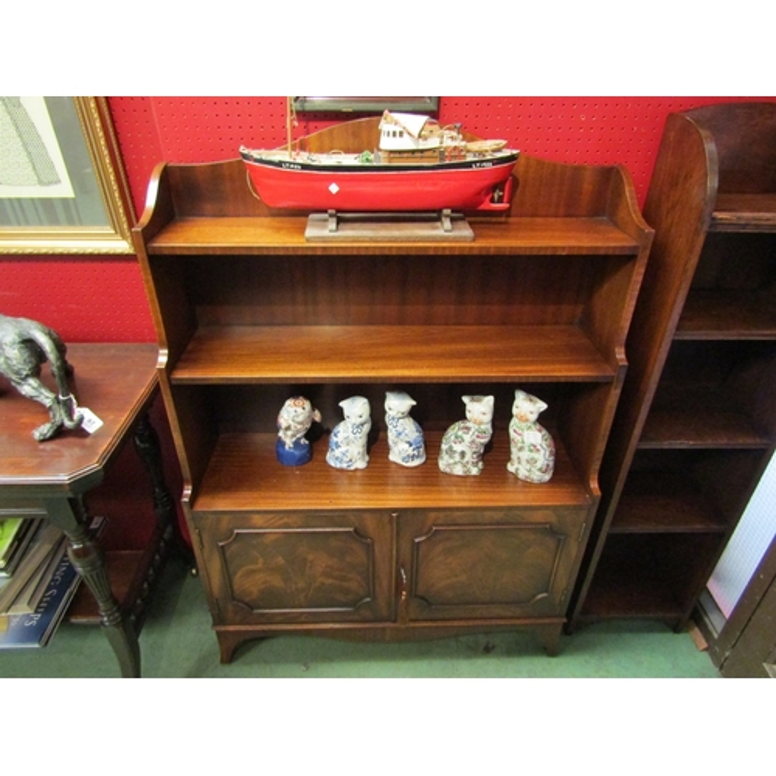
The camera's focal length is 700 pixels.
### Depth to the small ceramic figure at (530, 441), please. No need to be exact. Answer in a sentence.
The depth is 1.4 m.

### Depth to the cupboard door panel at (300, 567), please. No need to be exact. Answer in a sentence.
The depth is 1.4 m.

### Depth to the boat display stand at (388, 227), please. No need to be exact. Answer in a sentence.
The depth is 1.2 m.

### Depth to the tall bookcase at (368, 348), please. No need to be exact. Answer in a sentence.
The depth is 1.3 m.

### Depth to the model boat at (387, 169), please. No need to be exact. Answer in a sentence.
The depth is 1.1 m.

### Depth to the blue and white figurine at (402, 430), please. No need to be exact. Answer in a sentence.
The depth is 1.4 m.

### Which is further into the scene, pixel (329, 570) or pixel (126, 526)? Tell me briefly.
Pixel (126, 526), by depth.

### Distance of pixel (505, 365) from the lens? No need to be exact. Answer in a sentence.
Its depth is about 1.3 m.

